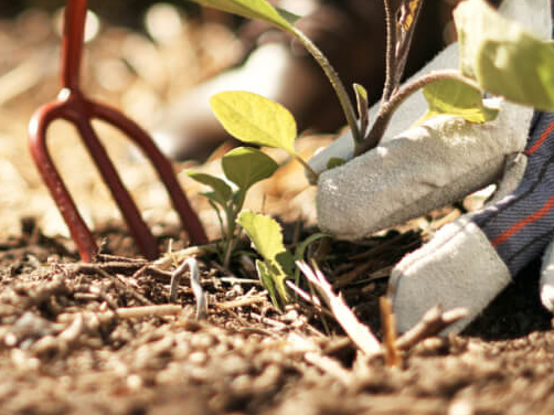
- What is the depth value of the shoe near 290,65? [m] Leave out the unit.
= 0.912
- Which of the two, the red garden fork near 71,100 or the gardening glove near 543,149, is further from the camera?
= red garden fork
